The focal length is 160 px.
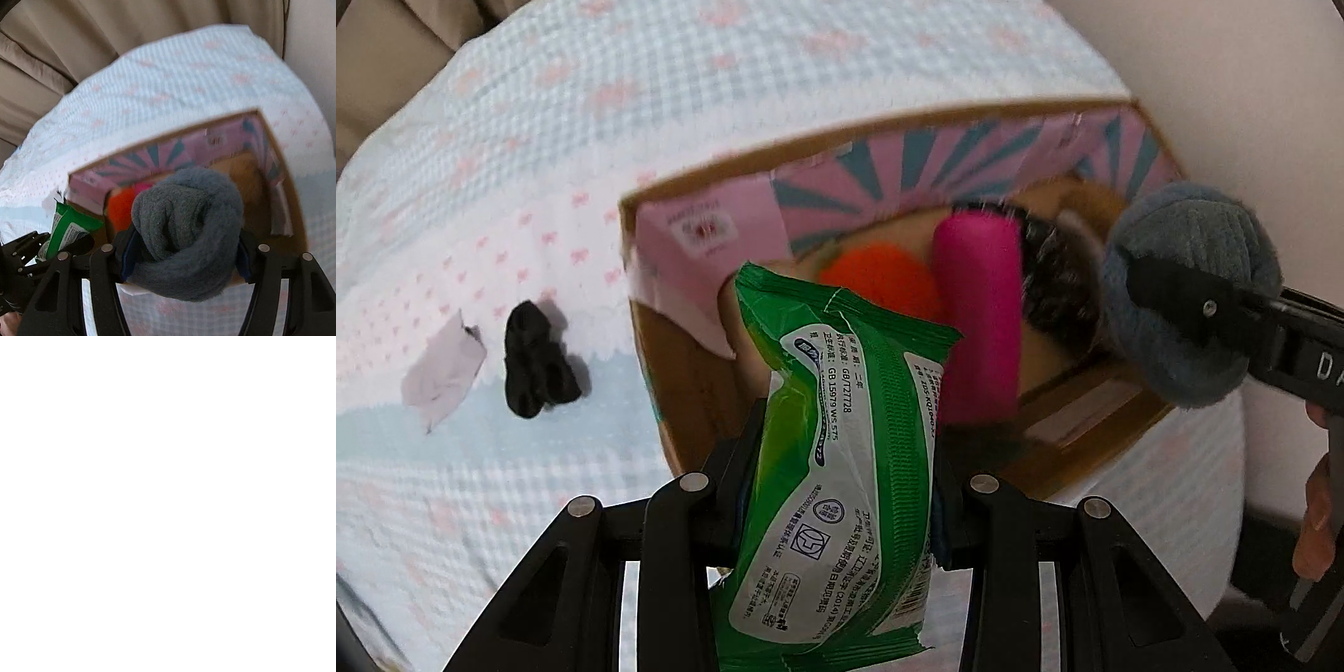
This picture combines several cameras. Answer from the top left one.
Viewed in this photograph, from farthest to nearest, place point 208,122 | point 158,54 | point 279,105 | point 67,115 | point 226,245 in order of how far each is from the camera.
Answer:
1. point 67,115
2. point 158,54
3. point 279,105
4. point 208,122
5. point 226,245

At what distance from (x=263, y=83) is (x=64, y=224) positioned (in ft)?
1.384

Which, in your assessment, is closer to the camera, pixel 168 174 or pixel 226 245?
pixel 226 245

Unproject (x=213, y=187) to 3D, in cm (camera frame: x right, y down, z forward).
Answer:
(2.7, 1.1, 8.9)

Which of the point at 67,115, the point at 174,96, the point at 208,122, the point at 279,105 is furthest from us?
the point at 67,115

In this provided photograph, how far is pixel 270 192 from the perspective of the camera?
16.4 cm

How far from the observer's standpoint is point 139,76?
1.267 feet

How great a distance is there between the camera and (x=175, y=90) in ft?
1.085

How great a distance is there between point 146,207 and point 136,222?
0.041ft

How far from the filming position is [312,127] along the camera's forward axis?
193 mm

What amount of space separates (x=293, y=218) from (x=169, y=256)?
4.44 inches

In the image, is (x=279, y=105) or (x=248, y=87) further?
(x=248, y=87)

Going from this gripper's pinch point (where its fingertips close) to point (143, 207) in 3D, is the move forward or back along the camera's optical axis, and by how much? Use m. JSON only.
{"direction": "back", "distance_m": 0.032}

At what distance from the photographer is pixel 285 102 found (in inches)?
8.95

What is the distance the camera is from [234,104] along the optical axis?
0.879 feet

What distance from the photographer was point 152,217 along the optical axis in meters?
0.087

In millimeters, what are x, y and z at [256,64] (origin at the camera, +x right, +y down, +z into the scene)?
(201, -254, 274)

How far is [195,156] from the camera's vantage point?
0.687ft

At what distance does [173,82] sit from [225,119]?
0.245 m

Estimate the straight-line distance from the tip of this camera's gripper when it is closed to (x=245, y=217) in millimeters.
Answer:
113

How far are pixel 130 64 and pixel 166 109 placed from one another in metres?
0.235

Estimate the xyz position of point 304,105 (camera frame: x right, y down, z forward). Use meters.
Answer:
(0.264, -0.130, 0.208)

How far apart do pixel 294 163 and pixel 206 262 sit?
0.228 meters

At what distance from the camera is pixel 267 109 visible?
239 mm

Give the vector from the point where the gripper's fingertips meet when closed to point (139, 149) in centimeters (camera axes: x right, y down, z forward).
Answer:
(-4.9, -6.7, 6.7)

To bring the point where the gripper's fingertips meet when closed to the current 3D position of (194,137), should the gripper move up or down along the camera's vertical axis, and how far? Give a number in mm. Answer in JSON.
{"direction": "up", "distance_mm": 78}

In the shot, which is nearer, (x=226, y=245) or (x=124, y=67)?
(x=226, y=245)
